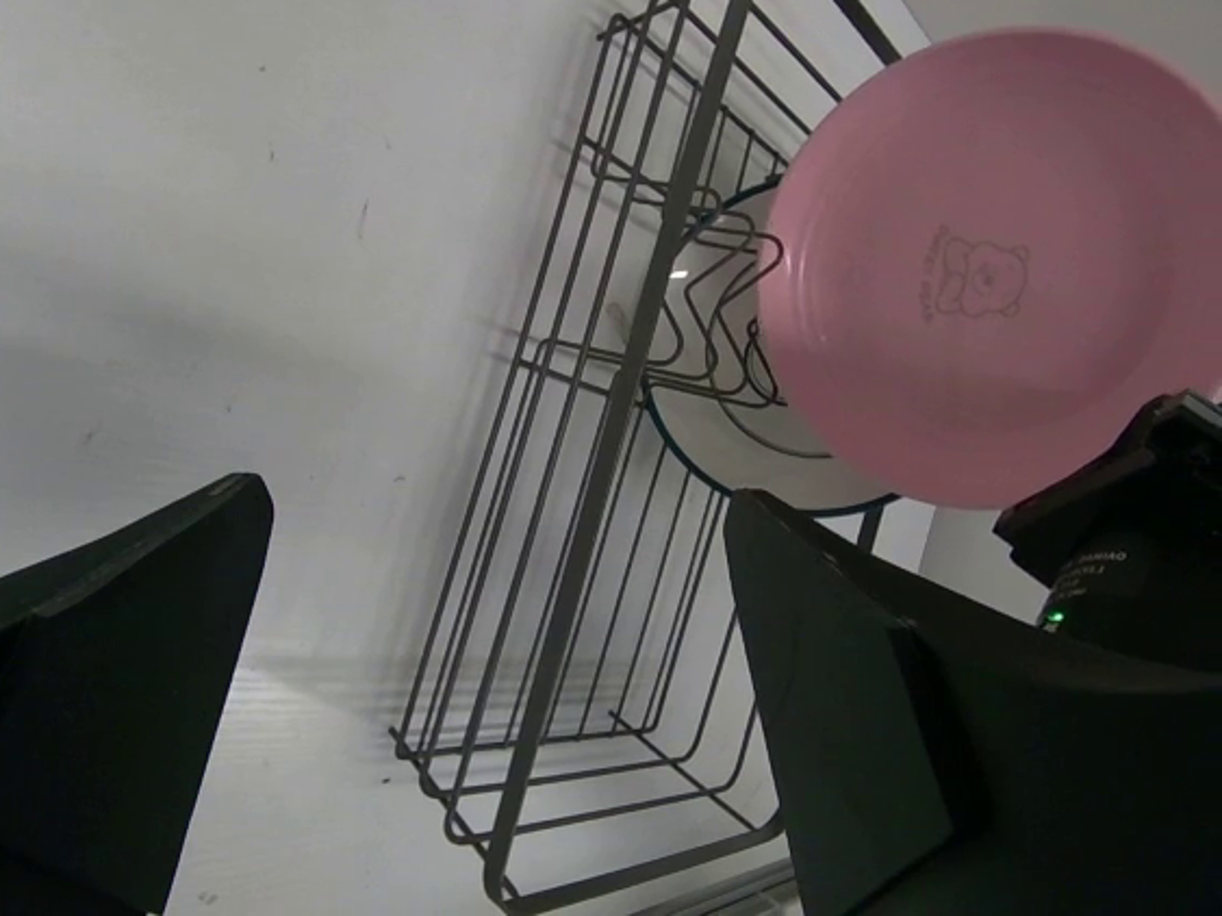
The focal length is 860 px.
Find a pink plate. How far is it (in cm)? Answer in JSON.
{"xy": [997, 222], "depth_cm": 36.4}
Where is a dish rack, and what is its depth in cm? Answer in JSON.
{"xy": [597, 611], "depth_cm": 50.5}
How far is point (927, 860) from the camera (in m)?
0.075
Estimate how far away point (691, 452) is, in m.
0.450
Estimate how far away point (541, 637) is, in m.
0.470
